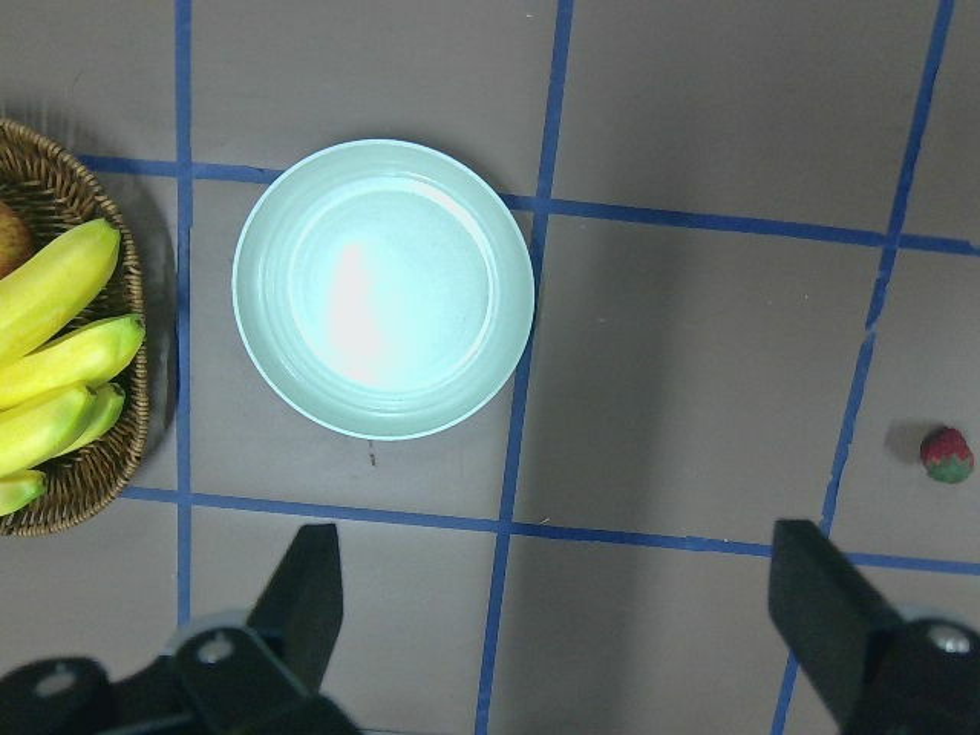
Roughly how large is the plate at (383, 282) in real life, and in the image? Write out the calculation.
Real span ≈ 19.4 cm
Edges: (233, 289), (533, 289)
Span in the image = 533 - 233 = 300 px
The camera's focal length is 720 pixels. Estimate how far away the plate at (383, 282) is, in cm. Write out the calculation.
Depth = focal length × real span / span in the image = 720 × 19.4 / 300 = 46.6 cm
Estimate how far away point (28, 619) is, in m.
0.547
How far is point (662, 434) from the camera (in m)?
0.512
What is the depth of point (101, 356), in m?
0.433
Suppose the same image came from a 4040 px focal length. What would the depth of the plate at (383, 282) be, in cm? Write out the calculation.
Depth = focal length × real span / span in the image = 4040 × 19.4 / 300 = 261.3 cm
